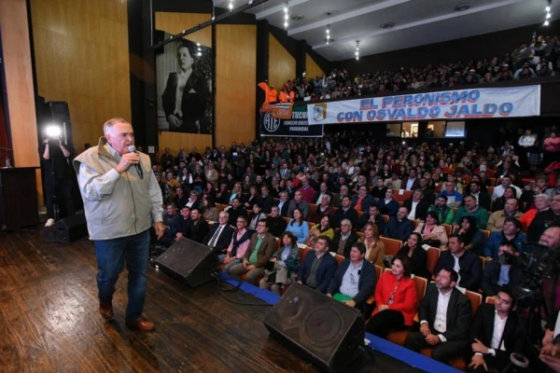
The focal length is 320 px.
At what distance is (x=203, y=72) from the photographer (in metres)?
10.0

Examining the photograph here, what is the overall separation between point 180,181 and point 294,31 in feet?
26.6

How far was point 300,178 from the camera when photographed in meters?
6.46

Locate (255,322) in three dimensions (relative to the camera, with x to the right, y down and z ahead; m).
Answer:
(-0.17, 0.94, 2.21)

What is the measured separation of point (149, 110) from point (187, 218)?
17.0 feet

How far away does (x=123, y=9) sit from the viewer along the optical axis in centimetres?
795

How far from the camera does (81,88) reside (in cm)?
724

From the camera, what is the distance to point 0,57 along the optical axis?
483 centimetres

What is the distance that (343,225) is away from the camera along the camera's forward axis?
3.60m

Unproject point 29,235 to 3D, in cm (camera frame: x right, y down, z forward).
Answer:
(-315, 62, 403)

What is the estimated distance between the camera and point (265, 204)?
5.62m

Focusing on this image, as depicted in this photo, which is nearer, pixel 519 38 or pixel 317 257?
pixel 317 257

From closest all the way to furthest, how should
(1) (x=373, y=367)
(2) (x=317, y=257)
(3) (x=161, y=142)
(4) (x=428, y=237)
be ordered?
(1) (x=373, y=367)
(2) (x=317, y=257)
(4) (x=428, y=237)
(3) (x=161, y=142)

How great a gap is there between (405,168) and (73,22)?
7.77 m

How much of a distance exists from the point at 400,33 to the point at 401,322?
36.8 ft

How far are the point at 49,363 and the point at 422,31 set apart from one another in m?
12.5

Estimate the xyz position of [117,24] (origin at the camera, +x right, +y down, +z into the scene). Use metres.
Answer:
(-3.97, -3.94, 7.82)

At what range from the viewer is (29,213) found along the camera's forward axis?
4.48 meters

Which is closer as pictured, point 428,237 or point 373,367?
point 373,367

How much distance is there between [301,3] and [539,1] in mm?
6383

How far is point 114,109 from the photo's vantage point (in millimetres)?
7934

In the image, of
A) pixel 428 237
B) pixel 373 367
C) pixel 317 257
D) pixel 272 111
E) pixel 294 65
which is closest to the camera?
pixel 373 367

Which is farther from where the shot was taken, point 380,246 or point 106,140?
point 380,246
